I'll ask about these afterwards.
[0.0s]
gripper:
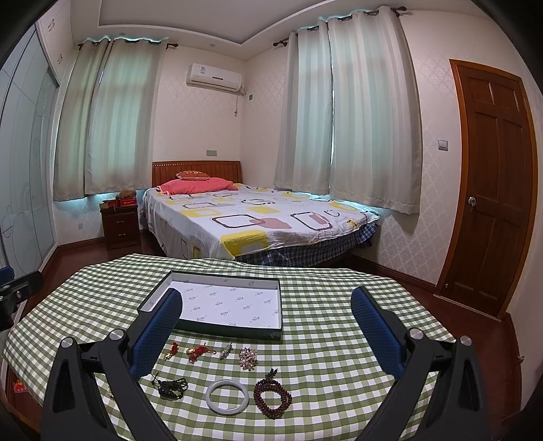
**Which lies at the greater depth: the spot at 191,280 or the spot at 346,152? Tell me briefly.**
The spot at 346,152 is farther.

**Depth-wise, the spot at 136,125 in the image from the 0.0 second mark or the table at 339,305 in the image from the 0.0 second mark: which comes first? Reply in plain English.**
Looks like the table at 339,305 in the image from the 0.0 second mark.

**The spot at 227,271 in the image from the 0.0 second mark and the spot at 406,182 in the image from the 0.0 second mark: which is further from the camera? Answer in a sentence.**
That's the spot at 406,182 in the image from the 0.0 second mark.

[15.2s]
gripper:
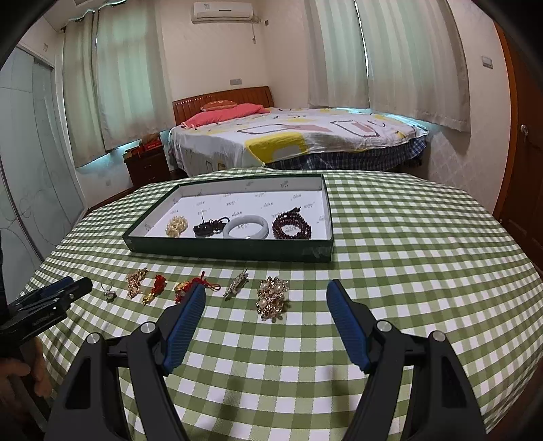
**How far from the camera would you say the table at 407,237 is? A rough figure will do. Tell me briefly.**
Looks like 258mm.

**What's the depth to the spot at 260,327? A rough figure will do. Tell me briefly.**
Estimated at 188mm.

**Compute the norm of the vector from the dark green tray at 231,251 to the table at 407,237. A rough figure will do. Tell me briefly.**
roughly 257mm

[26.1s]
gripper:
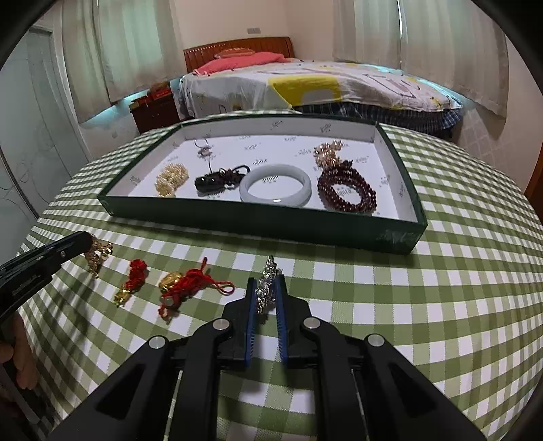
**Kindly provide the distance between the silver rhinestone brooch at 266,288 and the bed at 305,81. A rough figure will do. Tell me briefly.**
Roughly 542mm in a straight line.

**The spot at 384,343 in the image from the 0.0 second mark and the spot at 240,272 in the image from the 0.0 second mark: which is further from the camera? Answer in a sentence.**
The spot at 240,272 in the image from the 0.0 second mark is further away.

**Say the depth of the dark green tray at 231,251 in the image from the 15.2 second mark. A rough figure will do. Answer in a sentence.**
The dark green tray at 231,251 in the image from the 15.2 second mark sits about 264mm away.

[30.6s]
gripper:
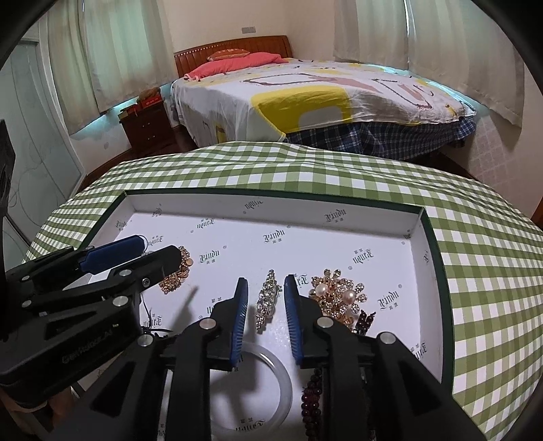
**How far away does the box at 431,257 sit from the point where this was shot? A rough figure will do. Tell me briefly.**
It's roughly 115mm from the lens.

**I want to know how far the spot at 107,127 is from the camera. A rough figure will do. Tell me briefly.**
I'd estimate 1567mm.

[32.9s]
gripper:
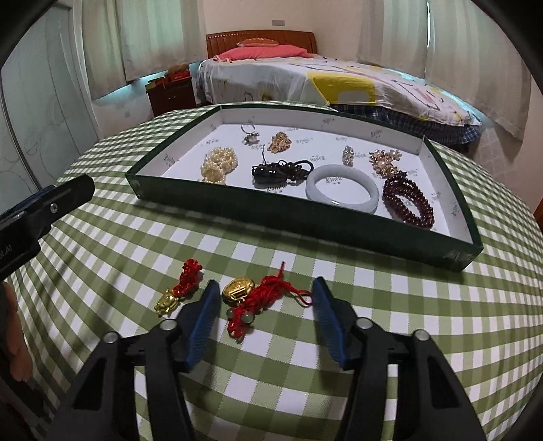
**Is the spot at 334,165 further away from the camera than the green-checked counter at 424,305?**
Yes.

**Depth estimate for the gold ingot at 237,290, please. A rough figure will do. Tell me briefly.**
Estimated at 124mm.

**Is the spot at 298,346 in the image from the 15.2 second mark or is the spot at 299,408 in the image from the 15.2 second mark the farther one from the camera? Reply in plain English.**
the spot at 298,346 in the image from the 15.2 second mark

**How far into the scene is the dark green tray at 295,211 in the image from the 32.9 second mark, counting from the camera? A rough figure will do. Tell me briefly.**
That's 138mm.

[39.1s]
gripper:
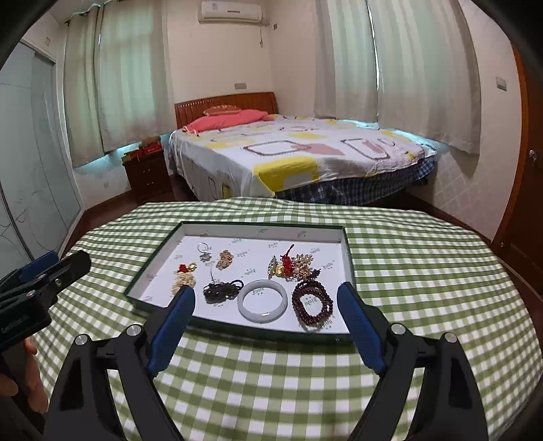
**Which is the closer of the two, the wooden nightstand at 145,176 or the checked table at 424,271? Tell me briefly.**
Should be the checked table.

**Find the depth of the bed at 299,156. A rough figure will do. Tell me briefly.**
Somewhere near 653mm.

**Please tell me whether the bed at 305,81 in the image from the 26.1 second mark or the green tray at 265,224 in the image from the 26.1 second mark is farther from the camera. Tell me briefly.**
The bed is further away.

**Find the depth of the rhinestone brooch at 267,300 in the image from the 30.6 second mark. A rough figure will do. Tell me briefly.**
Depth: 140mm.

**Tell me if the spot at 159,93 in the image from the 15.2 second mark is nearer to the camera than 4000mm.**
Yes.

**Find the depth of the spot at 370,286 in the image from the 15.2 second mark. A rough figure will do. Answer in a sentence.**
The spot at 370,286 in the image from the 15.2 second mark sits about 205mm away.

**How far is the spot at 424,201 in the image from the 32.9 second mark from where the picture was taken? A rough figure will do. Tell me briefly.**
Approximately 159mm.

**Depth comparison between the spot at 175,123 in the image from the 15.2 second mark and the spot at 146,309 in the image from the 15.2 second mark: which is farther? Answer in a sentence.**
It would be the spot at 175,123 in the image from the 15.2 second mark.

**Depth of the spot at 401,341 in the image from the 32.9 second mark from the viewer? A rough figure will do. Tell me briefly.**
64mm, roughly.

